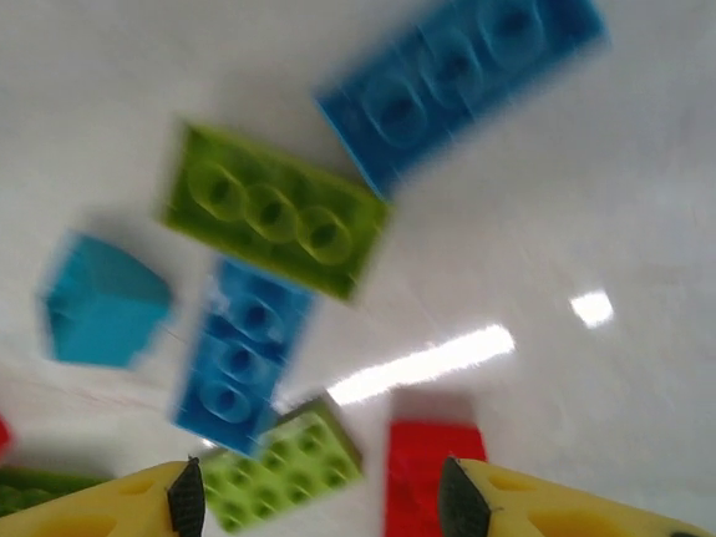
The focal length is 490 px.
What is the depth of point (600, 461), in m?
0.168
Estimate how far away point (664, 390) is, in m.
0.156
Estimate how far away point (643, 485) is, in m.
0.168
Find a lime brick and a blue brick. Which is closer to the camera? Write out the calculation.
Lime brick: at (308, 224), depth ≈ 13.8 cm
Blue brick: at (457, 65), depth ≈ 11.8 cm
Comparison: 11.8 < 13.8
Answer: blue brick
